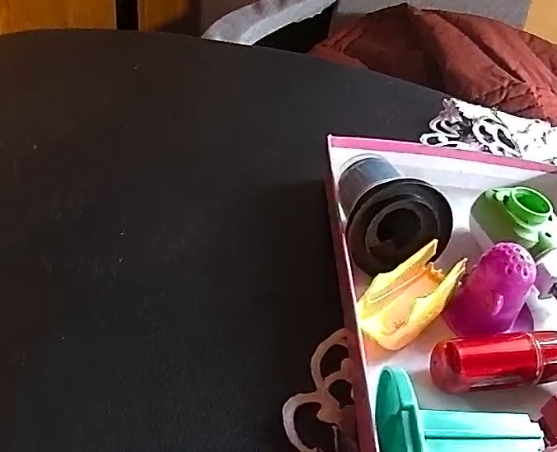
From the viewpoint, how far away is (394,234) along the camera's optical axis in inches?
10.43

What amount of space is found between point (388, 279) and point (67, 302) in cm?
16.5

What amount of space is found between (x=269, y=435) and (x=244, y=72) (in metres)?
0.398

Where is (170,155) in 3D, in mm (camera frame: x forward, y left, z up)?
(371, 79, 54)

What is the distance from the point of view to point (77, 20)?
0.993 meters

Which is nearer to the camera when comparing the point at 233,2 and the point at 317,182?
the point at 317,182

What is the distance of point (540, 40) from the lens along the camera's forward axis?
79.9 centimetres

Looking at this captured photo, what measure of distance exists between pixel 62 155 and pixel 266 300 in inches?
8.62

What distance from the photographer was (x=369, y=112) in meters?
0.451

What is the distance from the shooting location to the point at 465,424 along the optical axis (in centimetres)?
16.5

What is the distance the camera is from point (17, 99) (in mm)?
461

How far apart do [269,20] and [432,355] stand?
26.18 inches

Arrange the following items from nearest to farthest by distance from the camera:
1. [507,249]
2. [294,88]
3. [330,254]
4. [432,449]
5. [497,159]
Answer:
1. [432,449]
2. [507,249]
3. [330,254]
4. [497,159]
5. [294,88]

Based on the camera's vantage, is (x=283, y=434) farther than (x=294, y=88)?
No

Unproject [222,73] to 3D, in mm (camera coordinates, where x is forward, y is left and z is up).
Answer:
(502, 55, 158)

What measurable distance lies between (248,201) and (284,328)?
10.7 cm

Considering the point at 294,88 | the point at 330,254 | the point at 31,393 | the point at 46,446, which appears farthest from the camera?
the point at 294,88

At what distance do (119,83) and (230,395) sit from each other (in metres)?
0.374

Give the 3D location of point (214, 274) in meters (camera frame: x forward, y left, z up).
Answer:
(0.272, 0.034, -0.026)

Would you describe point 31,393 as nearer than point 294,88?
Yes

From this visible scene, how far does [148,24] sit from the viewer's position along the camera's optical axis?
118.8 cm

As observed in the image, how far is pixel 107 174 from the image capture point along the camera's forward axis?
1.143 feet

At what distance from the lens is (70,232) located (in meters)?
0.296
